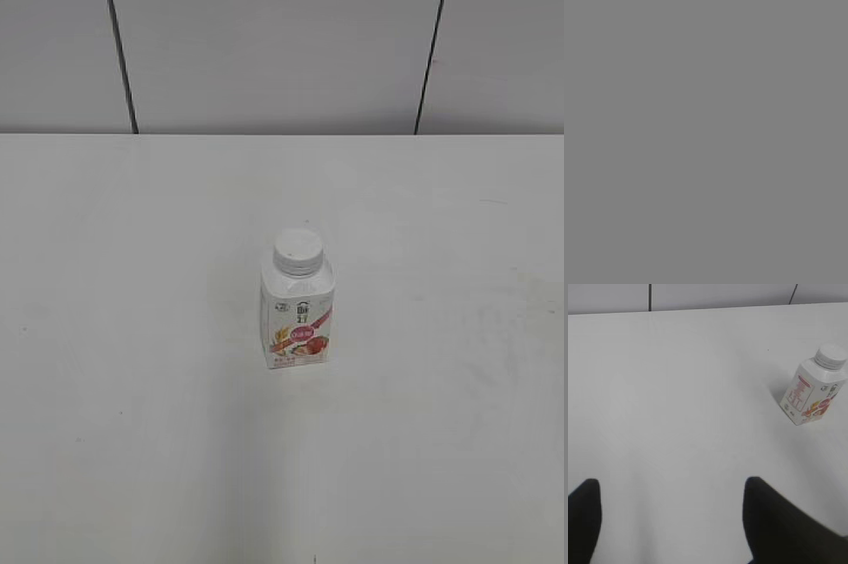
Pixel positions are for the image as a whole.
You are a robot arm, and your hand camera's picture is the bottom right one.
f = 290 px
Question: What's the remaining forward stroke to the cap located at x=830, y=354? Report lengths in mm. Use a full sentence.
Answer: Projected onto the approach axis, the distance from the fingertips to the cap located at x=830, y=354 comes to 318 mm.

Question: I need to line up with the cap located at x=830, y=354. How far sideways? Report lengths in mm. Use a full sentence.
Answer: With respect to the gripper tips, the lateral displacement of the cap located at x=830, y=354 is 230 mm to the right.

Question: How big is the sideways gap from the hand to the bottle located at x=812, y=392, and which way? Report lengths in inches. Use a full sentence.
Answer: The lateral move that lines the hand up with the bottle located at x=812, y=392 is 8.4 in to the right.

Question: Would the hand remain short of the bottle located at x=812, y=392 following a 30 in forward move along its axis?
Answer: No.

